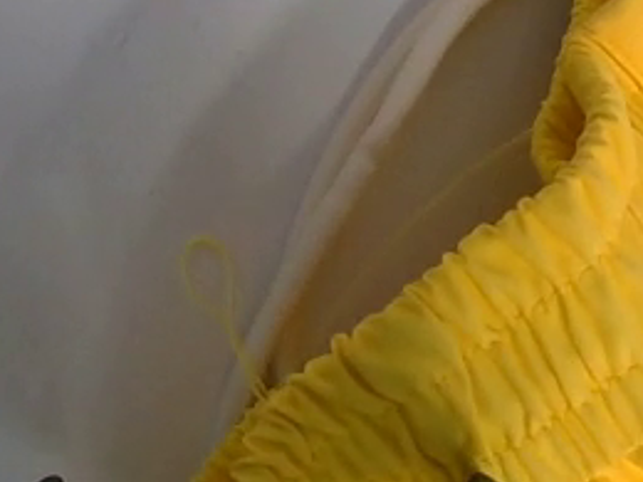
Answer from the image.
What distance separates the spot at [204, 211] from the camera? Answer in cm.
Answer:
The spot at [204, 211] sits 15.7cm from the camera.
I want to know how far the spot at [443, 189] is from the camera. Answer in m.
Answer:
From the viewpoint of this photo, the spot at [443, 189] is 0.177m away.
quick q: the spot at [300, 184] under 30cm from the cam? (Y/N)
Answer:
Y.
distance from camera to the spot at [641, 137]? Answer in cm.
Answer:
The spot at [641, 137] lies at roughly 16.6cm from the camera.
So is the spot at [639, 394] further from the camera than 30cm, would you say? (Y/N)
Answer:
N.
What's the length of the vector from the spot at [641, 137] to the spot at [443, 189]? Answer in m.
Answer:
The distance separating the spot at [641, 137] and the spot at [443, 189] is roughly 0.034m.
